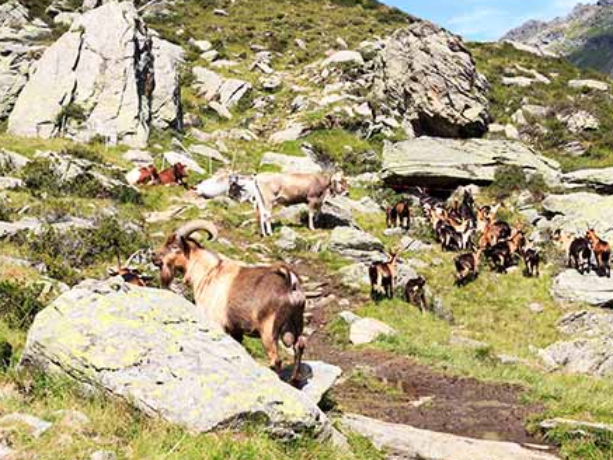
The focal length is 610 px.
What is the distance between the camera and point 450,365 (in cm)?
1116

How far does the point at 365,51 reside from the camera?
46.3m

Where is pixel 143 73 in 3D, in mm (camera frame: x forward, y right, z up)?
(29774, -8081, 7766)

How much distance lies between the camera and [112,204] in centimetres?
1898

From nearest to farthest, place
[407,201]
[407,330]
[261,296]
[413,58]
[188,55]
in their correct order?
1. [261,296]
2. [407,330]
3. [407,201]
4. [413,58]
5. [188,55]

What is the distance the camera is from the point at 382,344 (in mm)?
12496

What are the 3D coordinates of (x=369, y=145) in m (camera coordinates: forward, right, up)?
(33.89, 3.44, 4.66)

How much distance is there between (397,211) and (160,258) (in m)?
14.6

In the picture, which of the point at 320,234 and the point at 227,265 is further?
the point at 320,234

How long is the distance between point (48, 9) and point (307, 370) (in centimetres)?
5215

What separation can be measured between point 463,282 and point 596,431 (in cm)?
1089

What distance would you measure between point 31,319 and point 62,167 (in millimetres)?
12424

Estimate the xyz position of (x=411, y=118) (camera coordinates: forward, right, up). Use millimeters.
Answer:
(35182, 5933, 6324)

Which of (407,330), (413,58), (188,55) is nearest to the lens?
(407,330)

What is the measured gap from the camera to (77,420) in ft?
17.4

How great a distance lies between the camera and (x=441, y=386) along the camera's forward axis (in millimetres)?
10129

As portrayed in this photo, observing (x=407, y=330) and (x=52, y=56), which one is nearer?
(x=407, y=330)

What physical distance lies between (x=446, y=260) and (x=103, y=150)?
48.5 ft

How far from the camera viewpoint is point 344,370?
1060 cm

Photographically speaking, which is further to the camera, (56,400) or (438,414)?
(438,414)

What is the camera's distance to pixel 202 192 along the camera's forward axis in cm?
2261

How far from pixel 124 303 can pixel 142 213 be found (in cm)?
1346

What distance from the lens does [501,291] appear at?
17855mm
